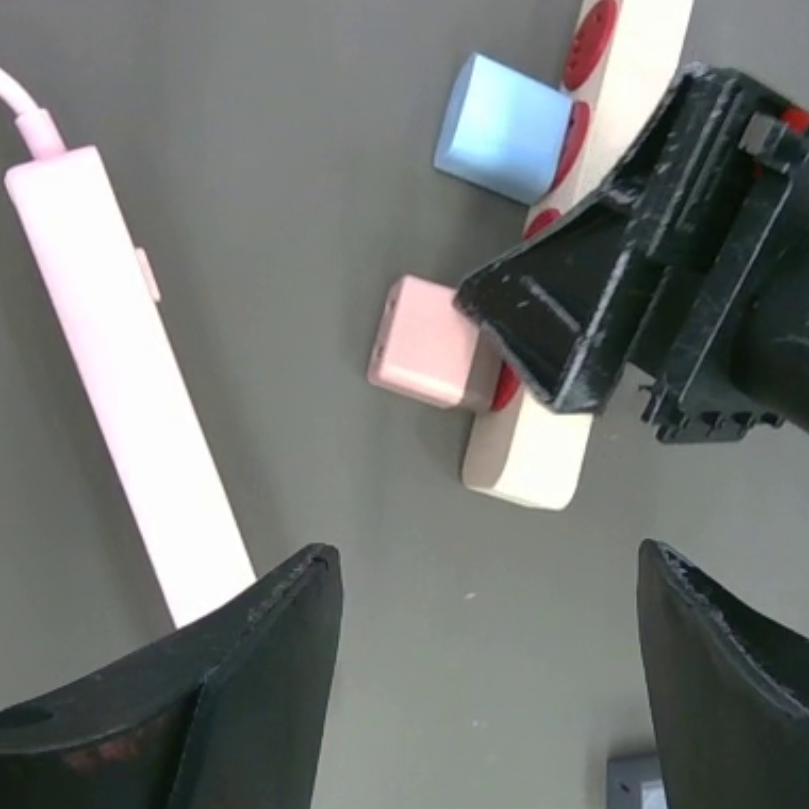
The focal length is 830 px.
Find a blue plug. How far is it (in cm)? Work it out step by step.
Position in the image: (505, 126)
Opposite edges: (482, 189), (526, 75)
Apparent span = sqrt((526 - 482)**2 + (189 - 75)**2) = 122 px
Real span ~ 4.5 cm
Depth = focal length * real span / apparent span = 830 * 4.5 / 122 = 30.6 cm
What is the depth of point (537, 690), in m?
0.346
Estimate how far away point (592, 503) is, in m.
0.356
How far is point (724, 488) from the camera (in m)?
0.382
